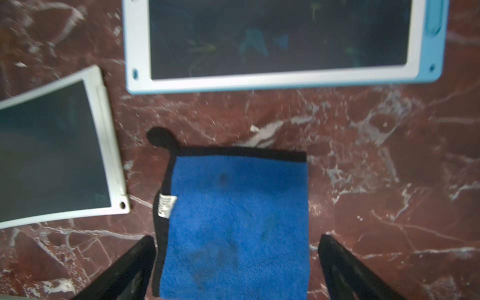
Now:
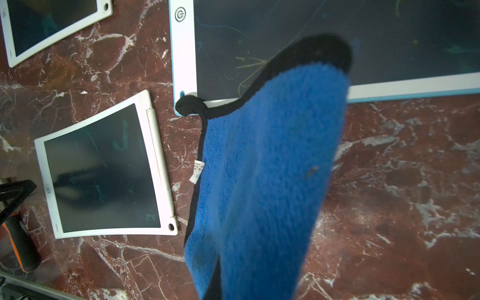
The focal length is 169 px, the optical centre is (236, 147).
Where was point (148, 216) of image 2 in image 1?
[98, 196]
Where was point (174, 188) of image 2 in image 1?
[126, 166]
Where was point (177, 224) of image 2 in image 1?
[129, 203]
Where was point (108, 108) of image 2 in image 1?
[50, 83]
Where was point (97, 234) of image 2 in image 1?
[37, 222]
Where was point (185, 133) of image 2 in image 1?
[138, 111]
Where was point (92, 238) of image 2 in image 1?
[30, 227]
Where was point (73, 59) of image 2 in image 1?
[8, 27]
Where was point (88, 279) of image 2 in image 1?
[24, 274]
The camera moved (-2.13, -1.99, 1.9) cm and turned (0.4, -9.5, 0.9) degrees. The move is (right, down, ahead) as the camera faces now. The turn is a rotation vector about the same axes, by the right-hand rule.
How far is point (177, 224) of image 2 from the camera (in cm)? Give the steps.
Match in image 1: (129, 203)
Lens distortion: small, but non-square pixels can throw off triangulation
Depth by eye ≈ 19.7 cm
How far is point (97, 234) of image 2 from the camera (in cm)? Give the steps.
Match in image 1: (37, 222)
Lens distortion: small, but non-square pixels can throw off triangulation
Depth by eye ≈ 24.6 cm
